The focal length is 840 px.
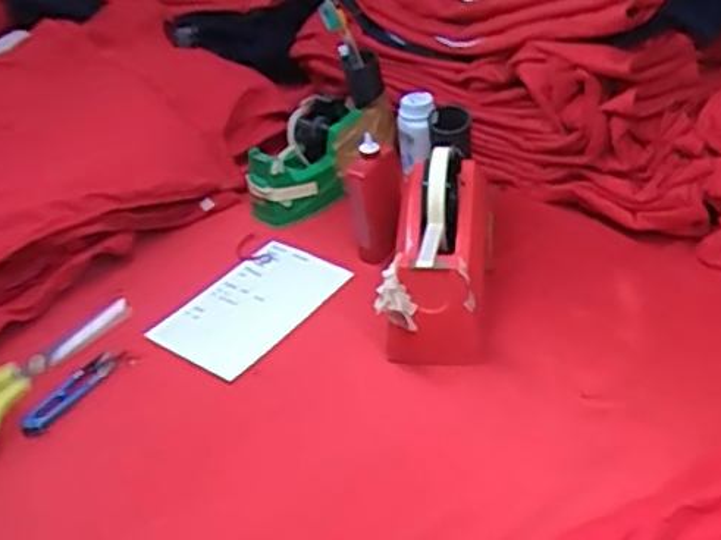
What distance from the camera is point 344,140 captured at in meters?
0.871

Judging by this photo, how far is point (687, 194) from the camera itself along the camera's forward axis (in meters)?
0.716

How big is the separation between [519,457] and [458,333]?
114 millimetres

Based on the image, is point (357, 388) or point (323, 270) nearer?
point (357, 388)

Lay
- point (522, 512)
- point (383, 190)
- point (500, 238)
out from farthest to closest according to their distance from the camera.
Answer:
point (500, 238)
point (383, 190)
point (522, 512)

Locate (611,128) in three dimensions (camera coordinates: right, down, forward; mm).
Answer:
(224, -126, 737)

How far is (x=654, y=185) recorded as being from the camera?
2.402 ft

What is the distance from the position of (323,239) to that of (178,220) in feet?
0.500

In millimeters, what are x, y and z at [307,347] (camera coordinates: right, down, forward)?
(-45, 65, 712)

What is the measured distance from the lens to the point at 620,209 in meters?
0.767

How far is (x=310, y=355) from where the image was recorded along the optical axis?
70.0cm

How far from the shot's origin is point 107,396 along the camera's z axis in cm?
69.1

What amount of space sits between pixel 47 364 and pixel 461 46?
1.679 feet

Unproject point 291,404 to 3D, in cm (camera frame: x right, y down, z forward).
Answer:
(-5.4, 10.6, 66.1)

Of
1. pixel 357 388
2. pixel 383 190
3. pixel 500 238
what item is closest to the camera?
pixel 357 388

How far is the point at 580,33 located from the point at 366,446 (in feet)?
1.361

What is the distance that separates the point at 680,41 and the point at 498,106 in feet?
0.663

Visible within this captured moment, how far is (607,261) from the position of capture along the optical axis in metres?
0.761

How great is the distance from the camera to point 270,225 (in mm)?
849

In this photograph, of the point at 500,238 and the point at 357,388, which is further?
the point at 500,238

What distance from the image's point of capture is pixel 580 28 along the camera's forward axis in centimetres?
74.2

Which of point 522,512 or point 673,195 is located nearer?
point 522,512

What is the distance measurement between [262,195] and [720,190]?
1.411 feet
